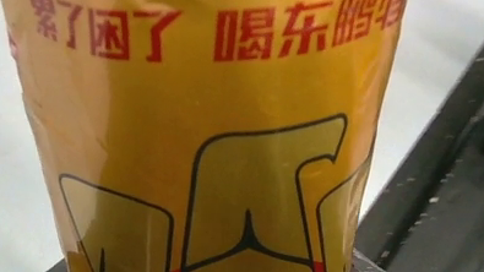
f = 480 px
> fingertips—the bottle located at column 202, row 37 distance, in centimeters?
9.5
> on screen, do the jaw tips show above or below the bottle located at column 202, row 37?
below
